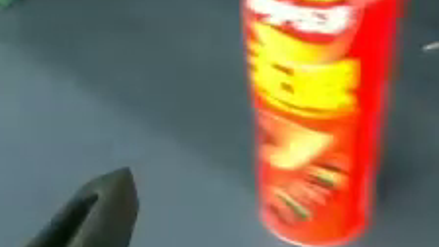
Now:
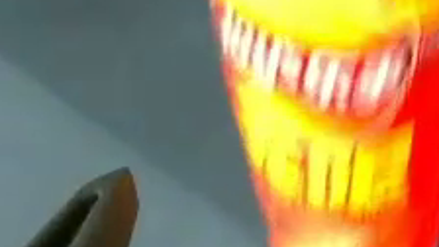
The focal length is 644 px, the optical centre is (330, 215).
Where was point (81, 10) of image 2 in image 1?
[99, 30]
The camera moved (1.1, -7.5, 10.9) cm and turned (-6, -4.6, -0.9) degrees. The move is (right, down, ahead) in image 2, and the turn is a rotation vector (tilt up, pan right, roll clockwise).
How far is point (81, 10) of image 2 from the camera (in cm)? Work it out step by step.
In image 1: (99, 30)
Lens distortion: small
Corrected for the turn = (99, 30) rotated by (6, 4.6, 0.9) degrees = (152, -43)
Parallax in x = 152 - 81 = 71 px
Pixels from centre = 152 - 330 = -178 px
Depth = (focal length * move right - pixels from centre * move ahead) / parallax = (644 * 1.1 - (-178) * 10.9) / 71 = (708.4 - (-1940.2)) / 71 = 2648.6 / 71 = 37.3 cm
